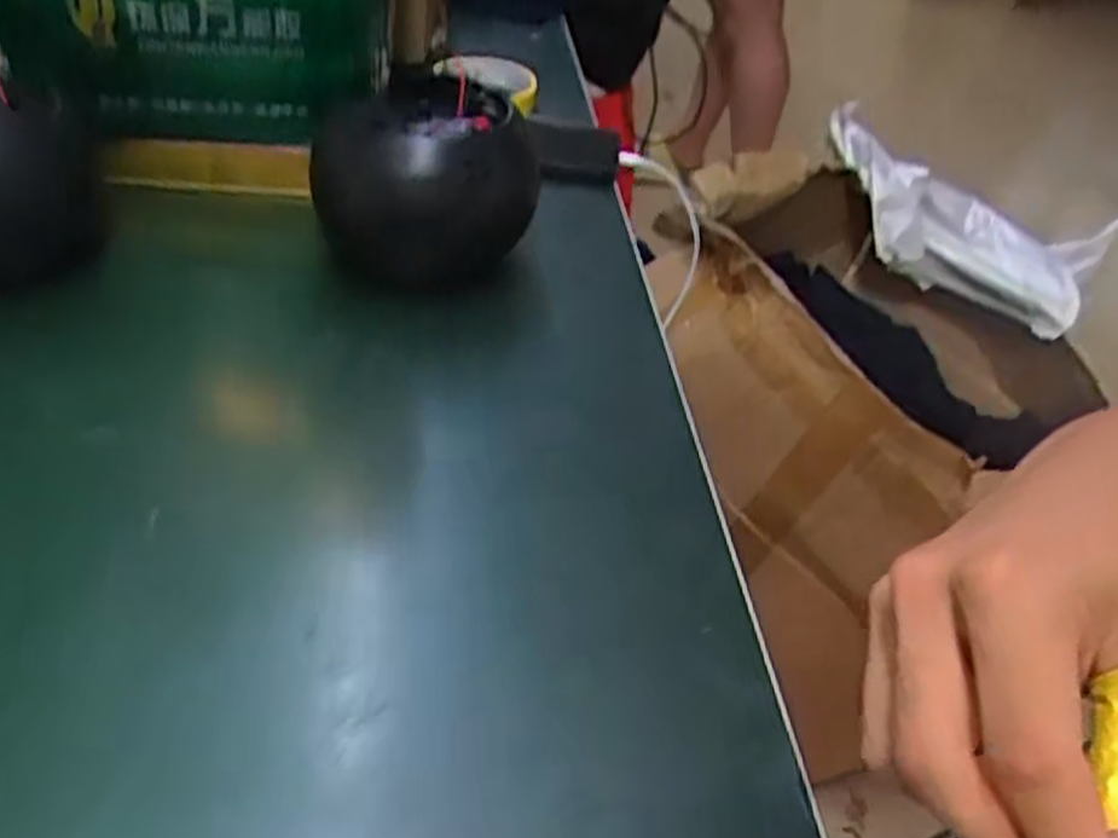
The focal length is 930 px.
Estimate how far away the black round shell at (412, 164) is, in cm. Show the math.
Opposite edges: (309, 180), (542, 180)
Physical size ≈ 13.6 cm
Apparent size = 542 − 309 = 233 px
Depth = focal length × physical size ÷ apparent size = 930 × 13.6 ÷ 233 = 54.3 cm
